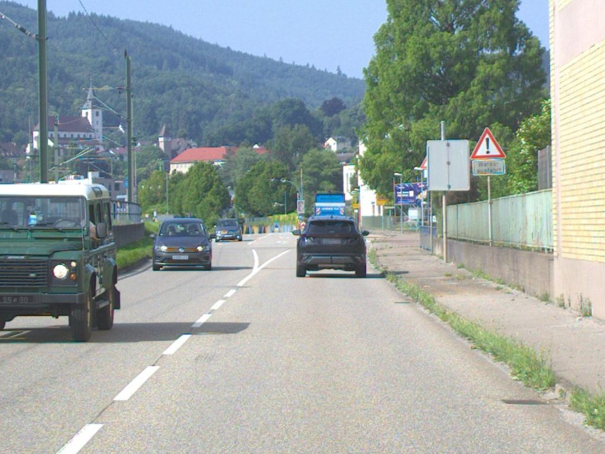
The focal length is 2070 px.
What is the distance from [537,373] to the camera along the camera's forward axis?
19.6 metres

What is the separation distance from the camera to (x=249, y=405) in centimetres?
1676

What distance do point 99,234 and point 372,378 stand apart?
8.51m

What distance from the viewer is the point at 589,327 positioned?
26440 millimetres

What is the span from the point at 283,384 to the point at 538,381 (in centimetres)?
241

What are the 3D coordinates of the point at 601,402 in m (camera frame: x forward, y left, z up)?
(15.46, -2.24, -1.31)

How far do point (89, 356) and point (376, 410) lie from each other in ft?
22.3

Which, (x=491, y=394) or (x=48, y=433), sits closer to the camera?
(x=48, y=433)

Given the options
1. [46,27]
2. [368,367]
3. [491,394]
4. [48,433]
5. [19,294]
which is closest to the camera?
[48,433]

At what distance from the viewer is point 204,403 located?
16976 millimetres

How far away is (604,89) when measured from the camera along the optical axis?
29.4 metres

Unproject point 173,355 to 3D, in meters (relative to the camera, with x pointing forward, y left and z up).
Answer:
(22.64, 1.41, -1.40)

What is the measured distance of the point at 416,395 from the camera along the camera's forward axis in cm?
1775

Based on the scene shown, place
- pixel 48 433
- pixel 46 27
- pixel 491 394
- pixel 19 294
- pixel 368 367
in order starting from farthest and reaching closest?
pixel 46 27, pixel 19 294, pixel 368 367, pixel 491 394, pixel 48 433

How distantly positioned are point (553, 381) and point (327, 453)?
5.64 meters

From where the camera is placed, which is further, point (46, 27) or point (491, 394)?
point (46, 27)

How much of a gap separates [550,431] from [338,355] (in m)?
8.13

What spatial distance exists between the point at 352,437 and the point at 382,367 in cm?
662

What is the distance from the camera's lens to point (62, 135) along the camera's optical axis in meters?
60.6

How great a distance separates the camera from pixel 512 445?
1400cm

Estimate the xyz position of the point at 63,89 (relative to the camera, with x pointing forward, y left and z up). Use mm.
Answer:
(60566, 6986, 3984)

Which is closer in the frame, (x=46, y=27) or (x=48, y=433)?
(x=48, y=433)

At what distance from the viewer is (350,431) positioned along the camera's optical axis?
48.6ft
